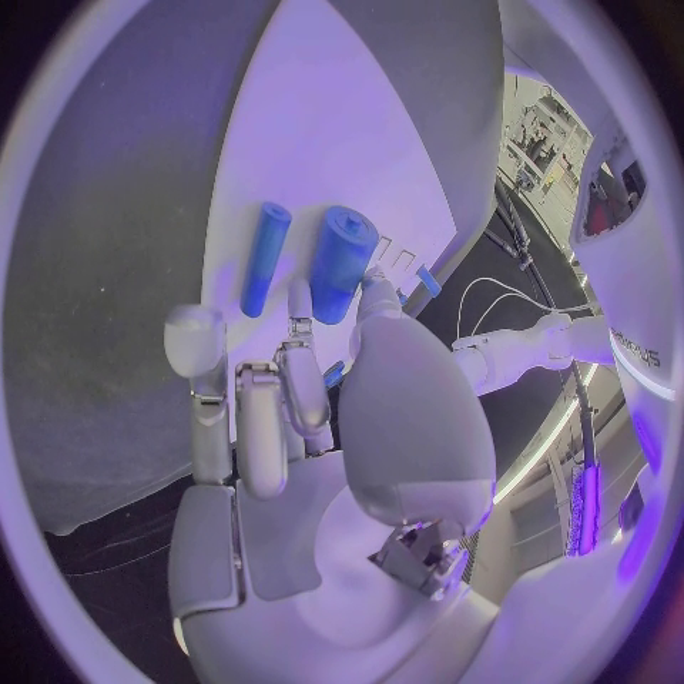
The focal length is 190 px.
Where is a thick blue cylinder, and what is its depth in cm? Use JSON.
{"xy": [342, 260], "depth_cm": 10.1}
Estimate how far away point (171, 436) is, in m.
0.157
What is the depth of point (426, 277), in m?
0.259
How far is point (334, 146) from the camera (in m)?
0.074
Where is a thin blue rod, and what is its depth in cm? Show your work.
Location: (265, 257)
Opposite edges: (252, 317), (277, 206)
Span in pixels = √((277 − 252)² + (317 − 206)²) = 114 px
Real span ≈ 4.9 cm
Depth = focal length × real span / span in pixels = 190 × 4.9 / 114 = 8.2 cm
